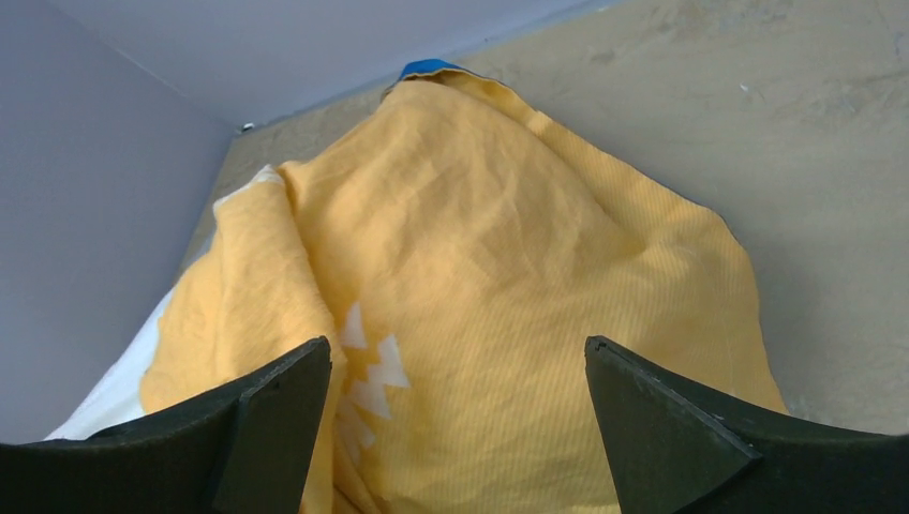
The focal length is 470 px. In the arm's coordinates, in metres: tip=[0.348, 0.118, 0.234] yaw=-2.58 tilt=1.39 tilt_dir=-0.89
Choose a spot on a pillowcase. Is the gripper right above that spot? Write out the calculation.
Pillowcase: pixel (515, 268)
Spot straight below the gripper: (526, 383)
Offset right in the image ~ -0.004 m
Offset up in the image ~ 0.057 m
Image right, in the arm's axes = (cos(yaw), sin(yaw)) = (cos(-2.58), sin(-2.58)) = (-0.846, -0.533)
Image up, in the arm's axes = (-sin(yaw), cos(yaw)) = (0.533, -0.846)
Move = offset right * image right + offset up * image up = -0.004 * (-0.846, -0.533) + 0.057 * (0.533, -0.846) = (0.034, -0.046) m
New position = tip + move = (0.348, 0.118) + (0.034, -0.046) = (0.382, 0.072) m
Distance to move = sqrt(0.034**2 + (-0.046)**2) = 0.057 m
Lined up (within 0.02 m)? 0.057 >= 0.02, so no
